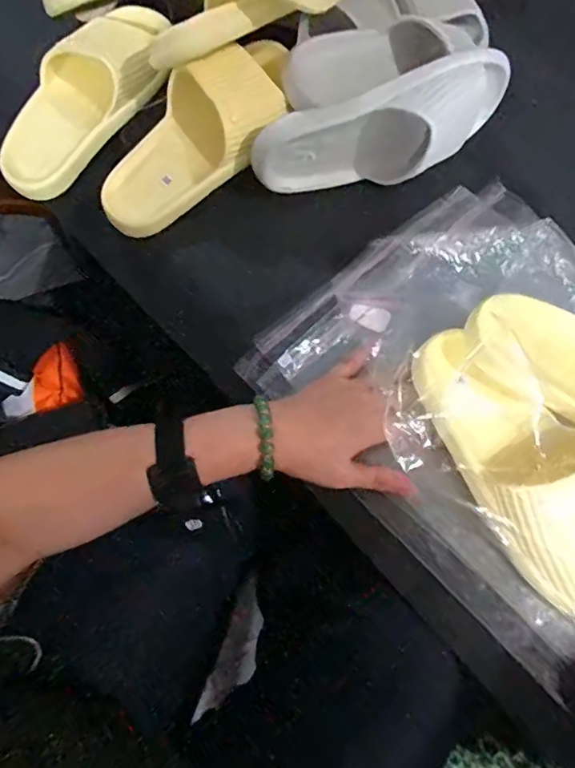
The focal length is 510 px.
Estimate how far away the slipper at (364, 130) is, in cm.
51.3
